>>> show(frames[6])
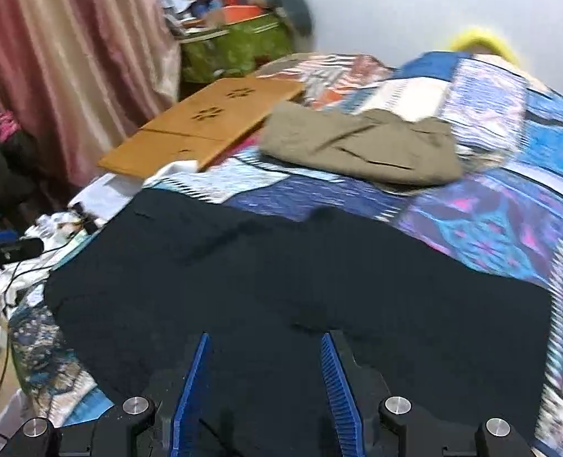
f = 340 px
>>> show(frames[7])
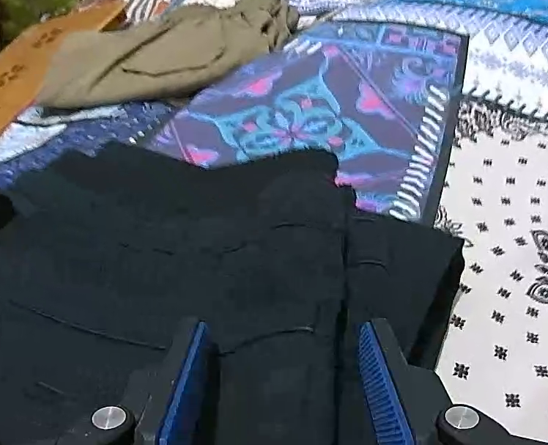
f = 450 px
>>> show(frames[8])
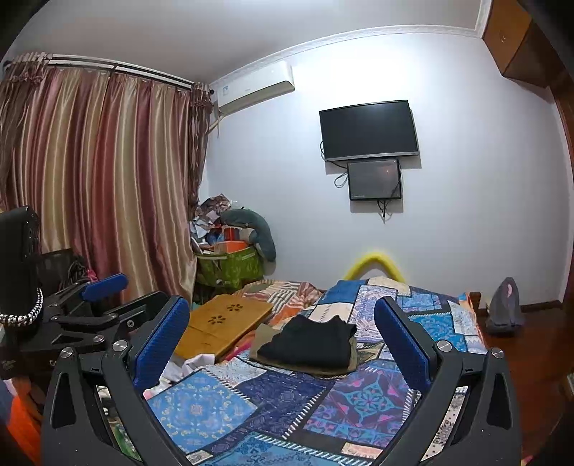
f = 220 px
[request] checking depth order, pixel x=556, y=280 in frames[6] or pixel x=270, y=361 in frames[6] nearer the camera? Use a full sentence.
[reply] Comparing pixel x=556, y=280 in frames[6] and pixel x=270, y=361 in frames[6], the smaller distance from the camera belongs to pixel x=270, y=361 in frames[6].
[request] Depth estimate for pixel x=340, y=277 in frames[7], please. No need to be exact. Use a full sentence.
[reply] The distance from the camera to pixel x=340, y=277 in frames[7] is 15 centimeters.
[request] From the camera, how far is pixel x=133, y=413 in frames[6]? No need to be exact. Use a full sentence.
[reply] The camera sees pixel x=133, y=413 in frames[6] at a depth of 7 centimeters.
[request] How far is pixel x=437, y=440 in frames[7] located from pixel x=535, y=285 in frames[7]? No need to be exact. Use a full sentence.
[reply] Measured point to point, pixel x=437, y=440 in frames[7] and pixel x=535, y=285 in frames[7] are 16 centimeters apart.
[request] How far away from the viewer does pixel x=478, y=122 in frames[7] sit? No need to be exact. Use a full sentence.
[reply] Along the camera's viewing axis, pixel x=478, y=122 in frames[7] is 29 centimeters out.
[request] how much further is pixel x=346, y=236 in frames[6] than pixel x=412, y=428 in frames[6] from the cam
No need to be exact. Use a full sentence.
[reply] Pixel x=346, y=236 in frames[6] sits deeper in the scene than pixel x=412, y=428 in frames[6], by 22 centimeters.
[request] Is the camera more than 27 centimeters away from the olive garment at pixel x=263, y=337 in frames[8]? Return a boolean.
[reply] true
